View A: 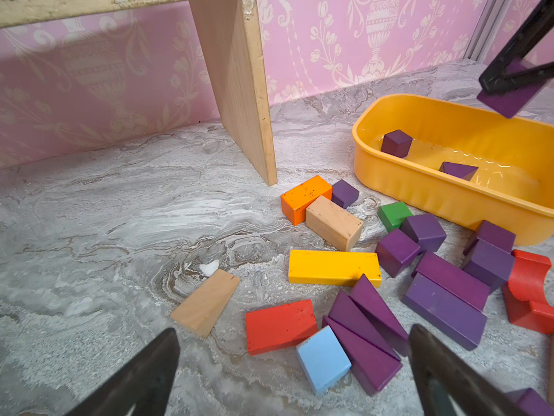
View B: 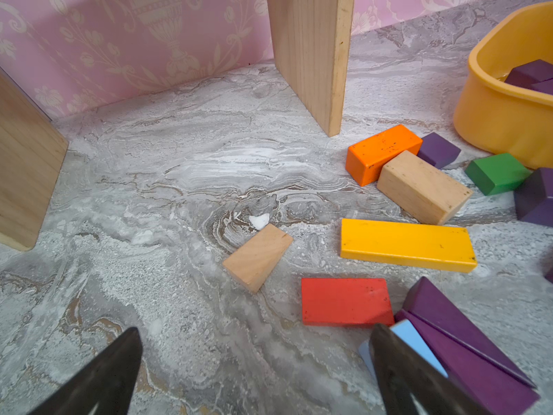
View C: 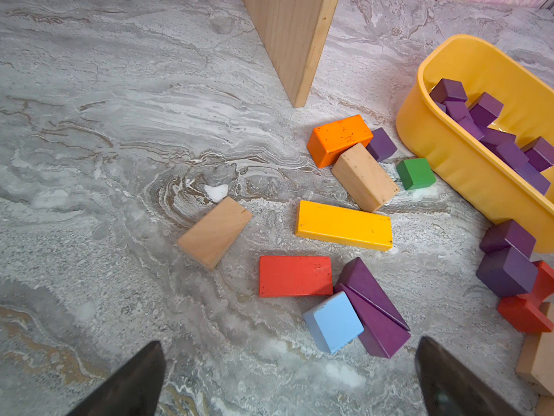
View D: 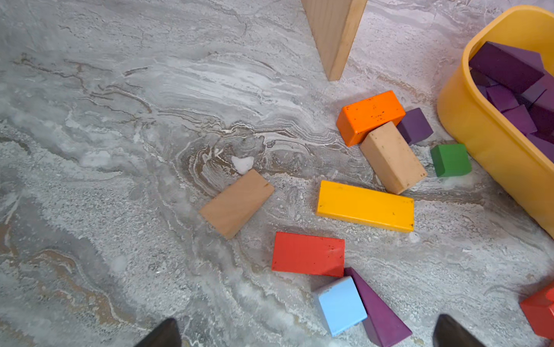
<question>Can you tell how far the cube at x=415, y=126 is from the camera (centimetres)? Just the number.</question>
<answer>25.8</answer>
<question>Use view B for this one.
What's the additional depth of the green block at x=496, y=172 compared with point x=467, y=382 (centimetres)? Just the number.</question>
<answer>8.4</answer>
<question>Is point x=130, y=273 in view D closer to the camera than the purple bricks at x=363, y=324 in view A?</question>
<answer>no</answer>
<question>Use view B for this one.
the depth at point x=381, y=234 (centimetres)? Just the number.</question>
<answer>19.6</answer>
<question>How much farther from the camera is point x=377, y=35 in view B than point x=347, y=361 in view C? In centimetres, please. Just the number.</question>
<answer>20.0</answer>
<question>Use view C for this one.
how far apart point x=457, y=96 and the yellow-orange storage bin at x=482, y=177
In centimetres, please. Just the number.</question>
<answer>11.7</answer>
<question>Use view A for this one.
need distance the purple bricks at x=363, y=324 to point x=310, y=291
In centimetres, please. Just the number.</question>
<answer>6.3</answer>
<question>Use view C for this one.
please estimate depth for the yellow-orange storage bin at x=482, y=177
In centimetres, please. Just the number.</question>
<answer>24.3</answer>
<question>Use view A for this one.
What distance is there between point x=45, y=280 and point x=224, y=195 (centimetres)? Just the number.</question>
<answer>21.0</answer>
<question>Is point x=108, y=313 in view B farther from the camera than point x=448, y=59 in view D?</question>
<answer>no</answer>
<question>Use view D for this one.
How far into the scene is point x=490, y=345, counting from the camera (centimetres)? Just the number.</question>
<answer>20.2</answer>
